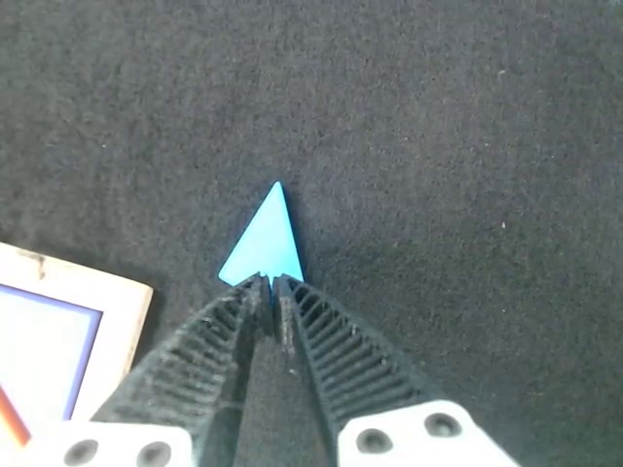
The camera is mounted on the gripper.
**Question:** how about the light blue triangle at pixel (263,244), is it farther than 9 centimetres from the camera
**Answer:** yes

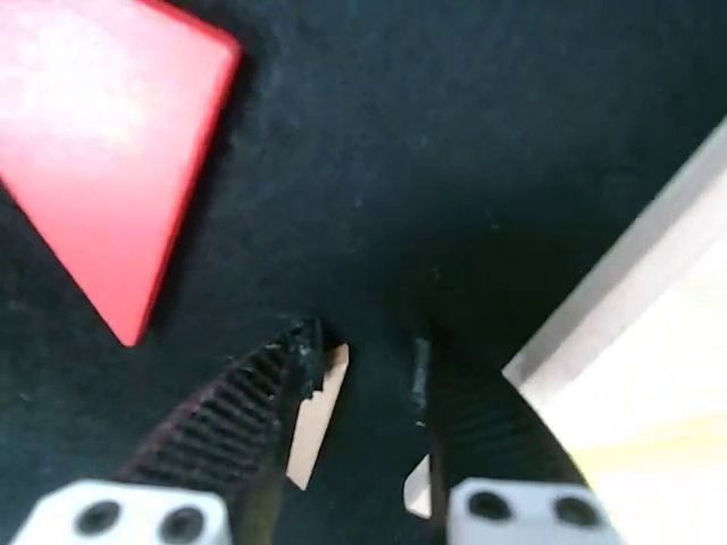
**Question:** how about the red triangle at pixel (103,149), is it farther than 5.4 centimetres from the camera
**Answer:** yes

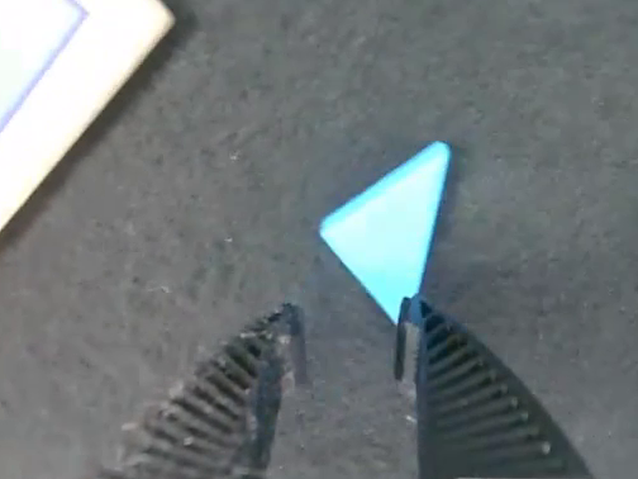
**Question:** how about the blue triangle at pixel (390,233), is it farther than 20 centimetres from the camera
**Answer:** no

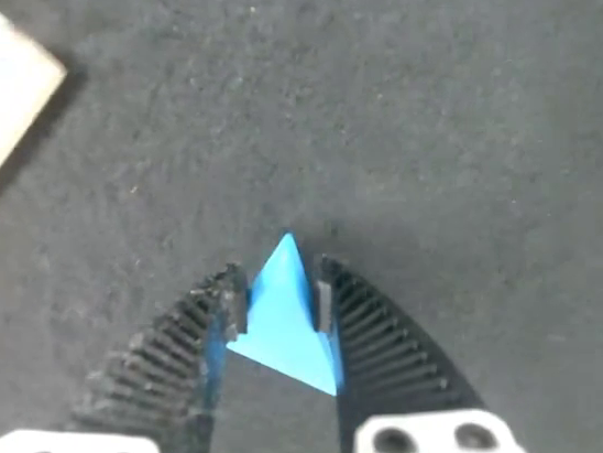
**Question:** how about pixel (364,66), is it farther than 10 centimetres from the camera
**Answer:** yes

